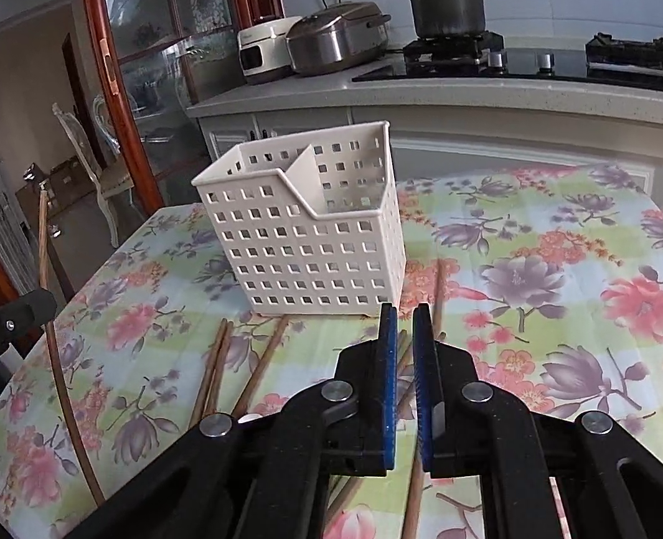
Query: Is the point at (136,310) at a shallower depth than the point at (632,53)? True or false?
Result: true
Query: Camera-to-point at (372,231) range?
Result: 11 inches
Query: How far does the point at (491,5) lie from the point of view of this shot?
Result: 36 inches
